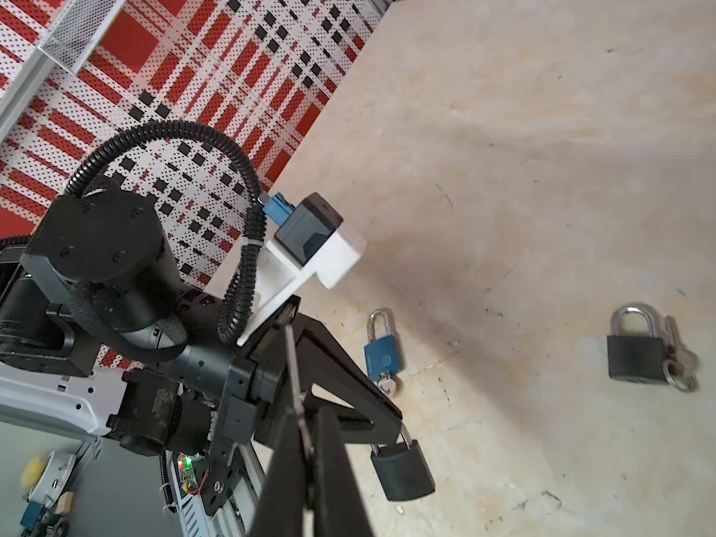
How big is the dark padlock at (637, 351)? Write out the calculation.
Physical span ≈ 5.4 cm
Edges: (637, 304), (637, 382)
Span in pixels = 382 − 304 = 78 px
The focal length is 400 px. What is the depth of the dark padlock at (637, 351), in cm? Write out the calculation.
Distance from the camera = focal length × physical span / span in pixels = 400 × 5.4 / 78 = 27.7 cm
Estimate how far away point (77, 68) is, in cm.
57.1
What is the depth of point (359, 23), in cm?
87.2
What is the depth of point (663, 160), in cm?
33.2
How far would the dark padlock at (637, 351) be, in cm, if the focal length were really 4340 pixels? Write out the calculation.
Distance from the camera = focal length × physical span / span in pixels = 4340 × 5.4 / 78 = 300.5 cm
